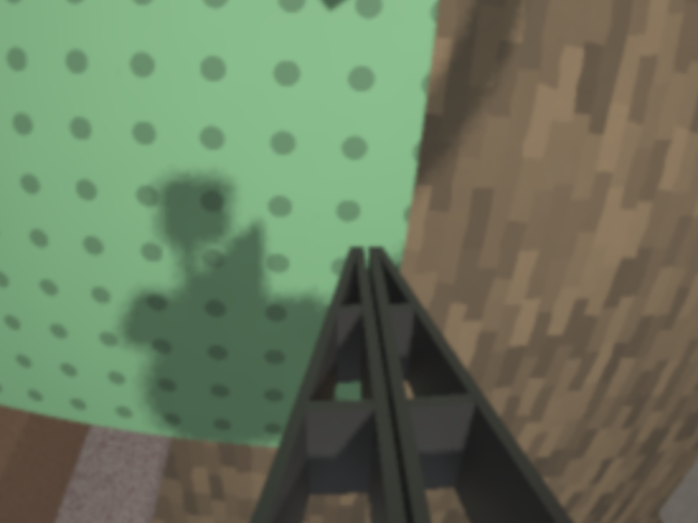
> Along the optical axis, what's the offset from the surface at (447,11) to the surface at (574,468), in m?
Approx. 1.01 m.
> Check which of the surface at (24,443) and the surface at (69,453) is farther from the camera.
The surface at (69,453).
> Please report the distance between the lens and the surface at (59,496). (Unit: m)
Approx. 1.35 m.
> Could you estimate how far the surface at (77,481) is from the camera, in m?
Approx. 1.43 m.
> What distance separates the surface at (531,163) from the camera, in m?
Approx. 1.39 m.
